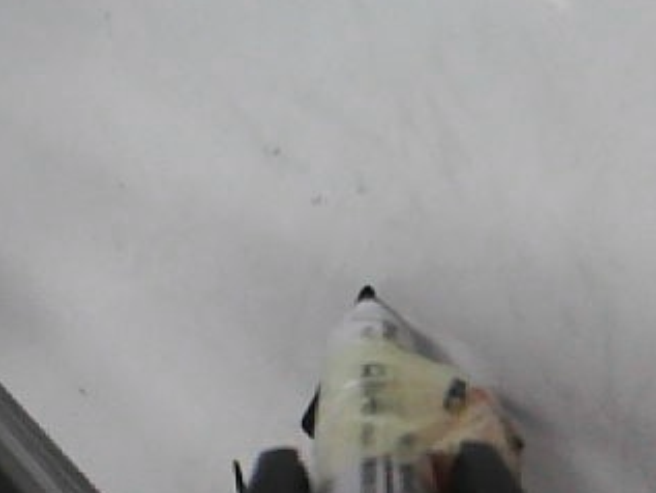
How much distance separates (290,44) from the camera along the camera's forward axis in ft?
0.713

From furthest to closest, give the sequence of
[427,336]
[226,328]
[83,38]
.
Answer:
[83,38] → [226,328] → [427,336]

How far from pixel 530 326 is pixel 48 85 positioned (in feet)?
0.505

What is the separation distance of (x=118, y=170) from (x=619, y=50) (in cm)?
13.7

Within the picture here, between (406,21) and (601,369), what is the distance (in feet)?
0.249

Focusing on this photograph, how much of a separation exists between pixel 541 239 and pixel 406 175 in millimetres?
32

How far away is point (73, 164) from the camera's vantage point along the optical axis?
27.2 cm

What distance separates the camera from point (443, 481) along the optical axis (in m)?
0.104

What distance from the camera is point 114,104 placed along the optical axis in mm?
258

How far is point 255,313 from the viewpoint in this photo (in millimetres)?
233

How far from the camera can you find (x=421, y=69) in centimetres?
19.6

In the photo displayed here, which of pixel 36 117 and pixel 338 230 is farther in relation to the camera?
pixel 36 117

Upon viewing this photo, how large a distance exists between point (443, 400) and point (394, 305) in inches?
3.50

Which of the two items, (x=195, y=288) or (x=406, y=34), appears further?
(x=195, y=288)

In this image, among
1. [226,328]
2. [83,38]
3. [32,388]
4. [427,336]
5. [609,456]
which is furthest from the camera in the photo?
[32,388]

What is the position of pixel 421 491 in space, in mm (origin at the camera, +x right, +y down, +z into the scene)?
(9, 24, 99)

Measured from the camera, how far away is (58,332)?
28.5cm

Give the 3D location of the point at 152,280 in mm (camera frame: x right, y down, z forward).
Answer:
(-44, 9, 256)

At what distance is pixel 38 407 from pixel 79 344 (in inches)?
1.16

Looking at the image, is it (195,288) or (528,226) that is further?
(195,288)

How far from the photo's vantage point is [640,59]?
16.6 centimetres

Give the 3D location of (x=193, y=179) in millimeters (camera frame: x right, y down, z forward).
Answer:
(-32, -16, 242)

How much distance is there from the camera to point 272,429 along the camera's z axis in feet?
0.768
